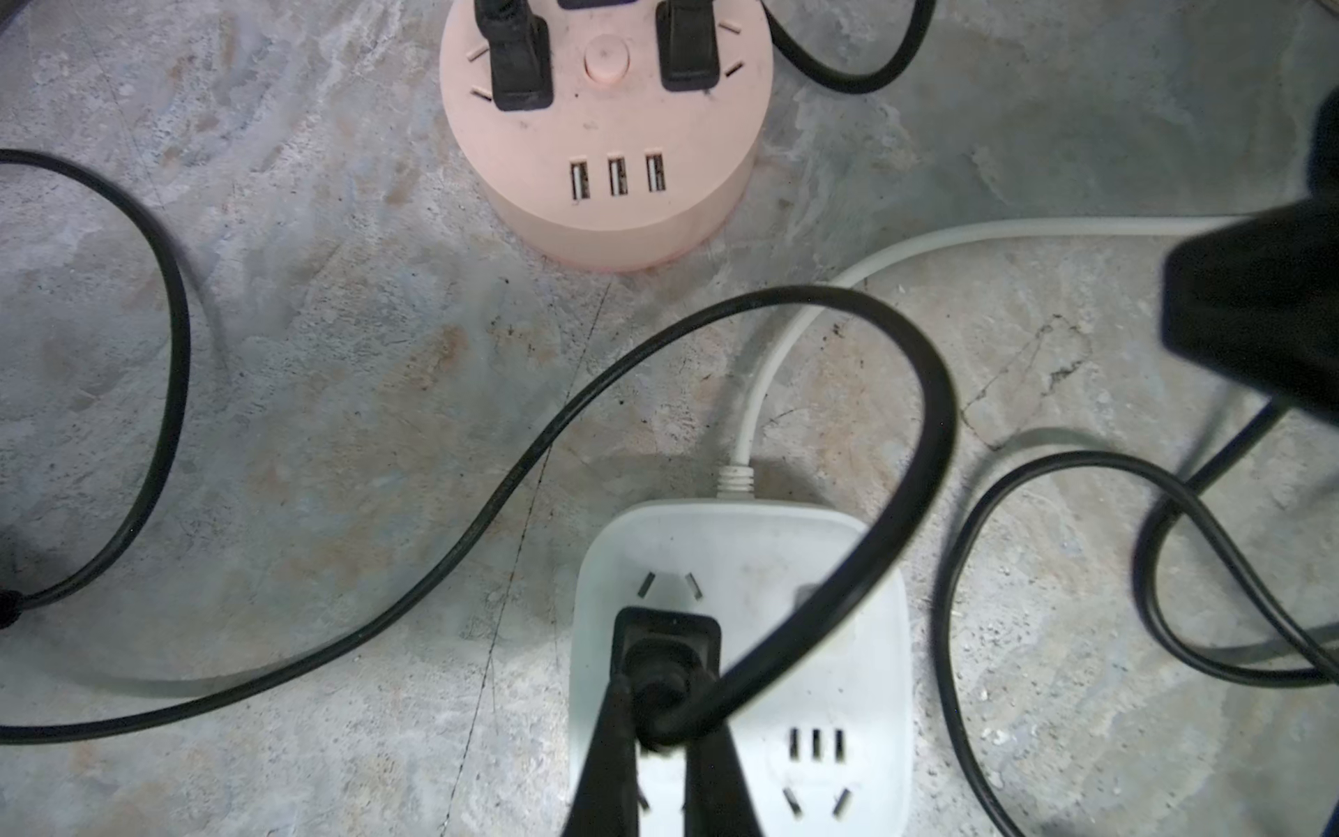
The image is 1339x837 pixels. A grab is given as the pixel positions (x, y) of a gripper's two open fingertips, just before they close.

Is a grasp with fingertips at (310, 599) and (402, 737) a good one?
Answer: No

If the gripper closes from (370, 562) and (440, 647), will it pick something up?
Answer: Yes

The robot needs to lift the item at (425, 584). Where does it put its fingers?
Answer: [[383, 564], [433, 641]]

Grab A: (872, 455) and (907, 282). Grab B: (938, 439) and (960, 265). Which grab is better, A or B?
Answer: A

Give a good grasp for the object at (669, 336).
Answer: [[823, 310], [959, 391]]

